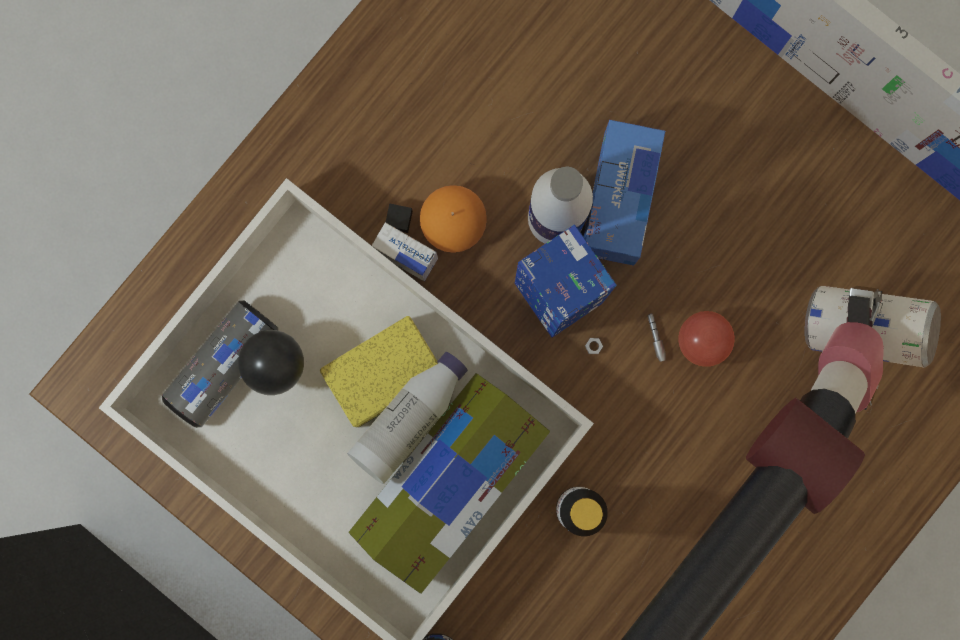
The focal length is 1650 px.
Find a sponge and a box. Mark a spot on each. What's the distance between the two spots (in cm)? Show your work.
Sponge: pixel (377, 370), depth ≈ 170.2 cm
Box: pixel (563, 280), depth ≈ 155.3 cm
Difference in the image plane ≈ 20.5 cm
Depth difference = 170.2 − 155.3 = 14.9 cm
Distance = √(difference in the image plane² + depth difference²) = √(20.5² + 14.9²) = 25.3 cm
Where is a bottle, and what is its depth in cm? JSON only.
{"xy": [559, 203], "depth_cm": 156.0}
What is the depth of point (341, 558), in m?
1.726
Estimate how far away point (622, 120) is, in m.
1.765
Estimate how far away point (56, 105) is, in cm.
265.7
